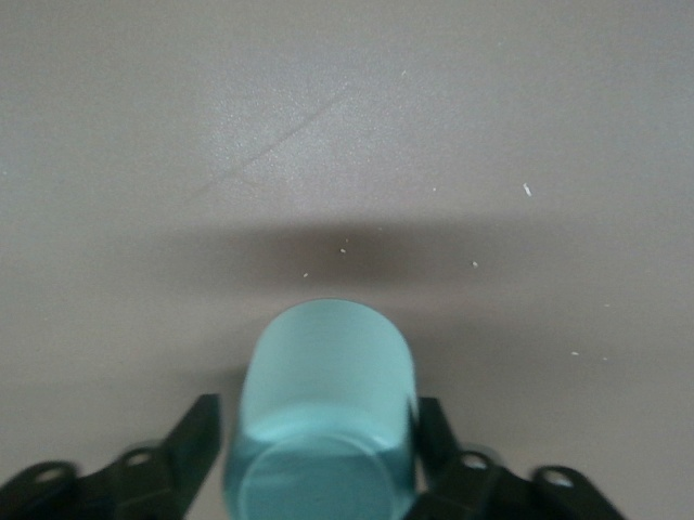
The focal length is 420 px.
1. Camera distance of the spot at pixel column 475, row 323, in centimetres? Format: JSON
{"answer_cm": 19.3}
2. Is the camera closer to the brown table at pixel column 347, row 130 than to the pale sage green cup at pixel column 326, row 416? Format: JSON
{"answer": false}
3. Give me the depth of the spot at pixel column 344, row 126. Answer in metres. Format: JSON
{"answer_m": 0.179}
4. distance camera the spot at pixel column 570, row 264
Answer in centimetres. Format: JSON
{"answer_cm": 18.8}
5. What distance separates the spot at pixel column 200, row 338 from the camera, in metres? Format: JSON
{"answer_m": 0.195}
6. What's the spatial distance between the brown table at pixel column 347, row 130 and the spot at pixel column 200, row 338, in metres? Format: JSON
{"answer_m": 0.116}
